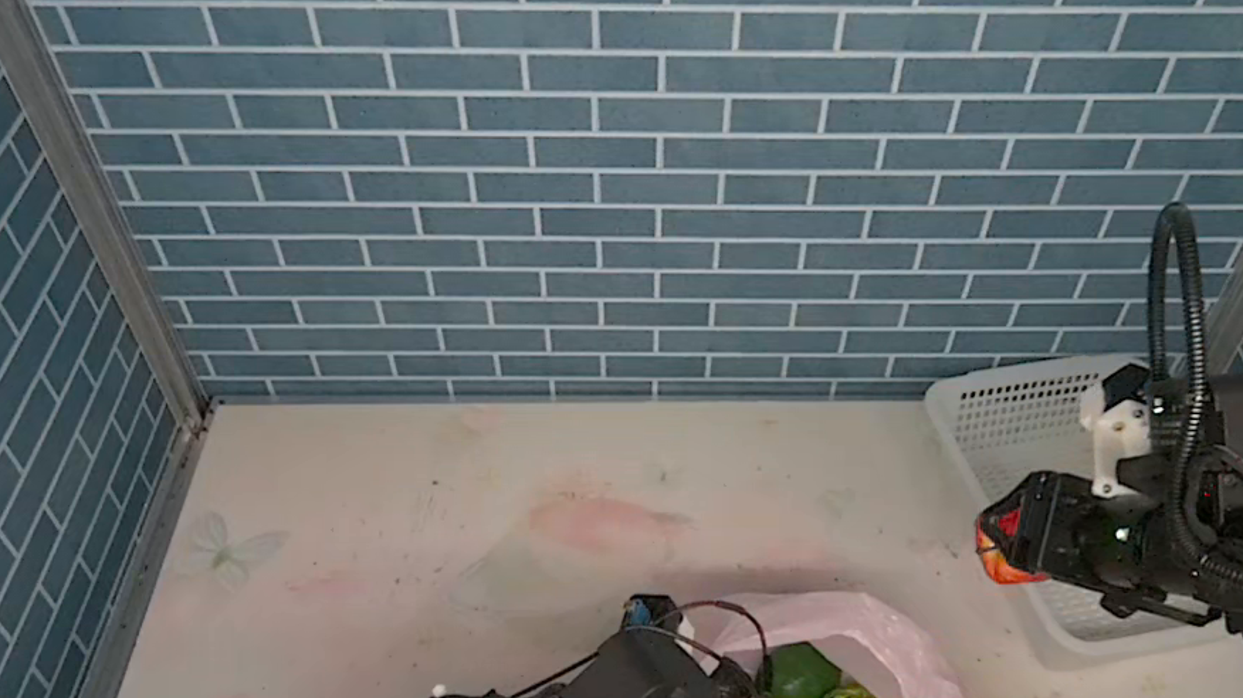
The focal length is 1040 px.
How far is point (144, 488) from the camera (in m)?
1.19
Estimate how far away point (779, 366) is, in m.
1.25
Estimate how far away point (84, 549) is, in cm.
105.2
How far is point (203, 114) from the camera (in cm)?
99.7
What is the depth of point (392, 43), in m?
0.94
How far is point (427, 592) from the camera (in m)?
1.07
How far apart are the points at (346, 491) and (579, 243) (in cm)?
37.5
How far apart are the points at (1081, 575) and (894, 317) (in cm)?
58.4
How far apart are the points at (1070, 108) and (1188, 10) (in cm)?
12.0
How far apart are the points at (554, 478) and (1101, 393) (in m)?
0.63
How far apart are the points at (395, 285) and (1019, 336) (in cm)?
70.9
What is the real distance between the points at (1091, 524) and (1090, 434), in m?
0.07
